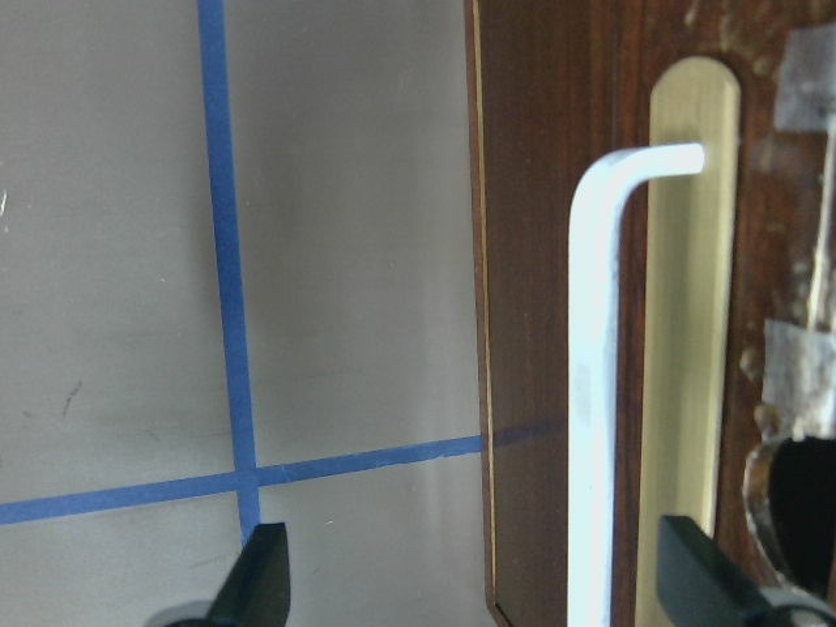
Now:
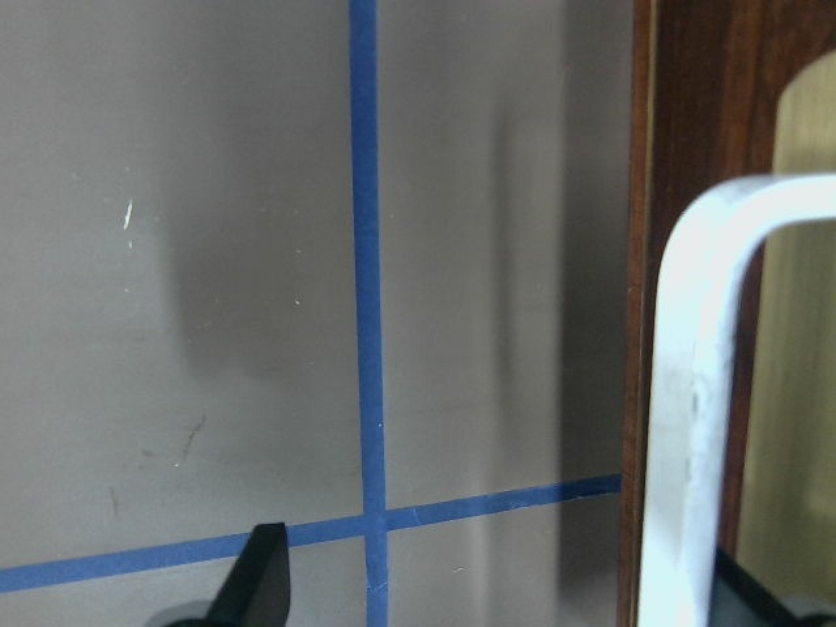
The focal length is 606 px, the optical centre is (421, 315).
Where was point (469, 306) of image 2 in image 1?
[326, 283]
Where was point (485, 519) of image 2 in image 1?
[351, 476]
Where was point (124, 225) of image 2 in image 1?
[0, 212]
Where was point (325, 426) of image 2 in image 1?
[195, 391]
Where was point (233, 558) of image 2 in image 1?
[113, 510]
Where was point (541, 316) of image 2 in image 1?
[394, 293]
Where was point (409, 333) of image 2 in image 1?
[270, 308]
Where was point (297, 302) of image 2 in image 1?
[162, 279]
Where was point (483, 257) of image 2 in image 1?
[337, 240]
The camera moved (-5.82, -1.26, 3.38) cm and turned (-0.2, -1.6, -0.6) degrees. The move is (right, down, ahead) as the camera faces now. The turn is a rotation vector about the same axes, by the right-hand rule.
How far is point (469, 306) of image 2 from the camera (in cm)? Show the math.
Same point in image 1: (326, 283)
Lens distortion: small
With the camera's turn undone = (326, 283) rotated by (0.2, 1.6, 0.6) degrees = (344, 280)
Parallax in x = 344 − 469 = -125 px
Pixels from centre = 344 − 421 = -77 px
Depth = (focal length × move right − pixels from centre × move ahead) / parallax = (606 × (-5.82) − (-77) × 3.38) / (-125) = (-3526.92 − (-260.26)) / (-125) = -3266.66 / (-125) = 26.1 cm
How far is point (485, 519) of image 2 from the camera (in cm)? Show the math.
Same point in image 1: (351, 476)
Lens distortion: small
With the camera's turn undone = (351, 476) rotated by (0.2, 1.6, 0.6) degrees = (366, 473)
Parallax in x = 366 − 485 = -119 px
Pixels from centre = 366 − 421 = -55 px
Depth = (focal length × move right − pixels from centre × move ahead) / parallax = (606 × (-5.82) − (-55) × 3.38) / (-119) = (-3526.92 − (-185.9)) / (-119) = -3341.02 / (-119) = 28.1 cm
